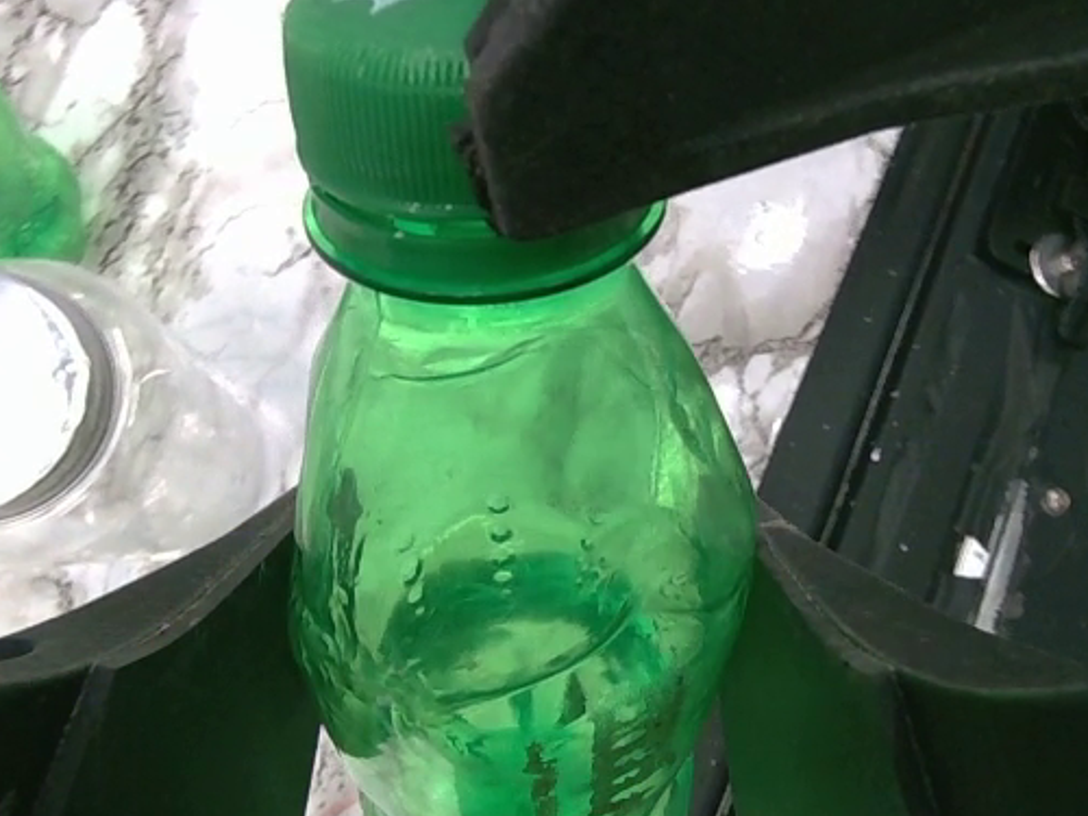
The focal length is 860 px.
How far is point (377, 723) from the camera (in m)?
0.091
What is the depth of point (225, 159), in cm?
31.6
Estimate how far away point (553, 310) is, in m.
0.077
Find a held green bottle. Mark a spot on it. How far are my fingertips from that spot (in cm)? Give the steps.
Where the fingertips would meet: at (524, 492), depth ≈ 14.9 cm
Held green bottle: at (514, 571), depth ≈ 8.2 cm
Ahead = object depth - fingertip depth = 8.2 - 14.9 = -6.7 cm
Right of the fingertips ≈ 0.2 cm
Down from the fingertips ≈ -0.1 cm
Distance = √(ahead² + right² + down²) = √((-6.7)² + 0.2² + (-0.1)²) = 6.7 cm
